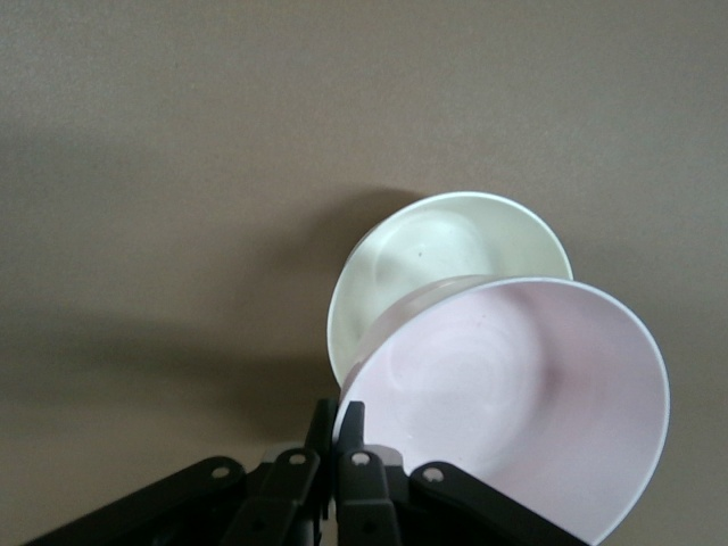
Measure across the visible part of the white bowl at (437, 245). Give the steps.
Real size ≈ 10.3 cm
Opposite edges: (328, 315), (539, 219)
Size in the image = √((539 − 328)² + (315 − 219)²) = 232 px
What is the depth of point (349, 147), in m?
0.210
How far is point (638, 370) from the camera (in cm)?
14.7
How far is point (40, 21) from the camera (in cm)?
17.3
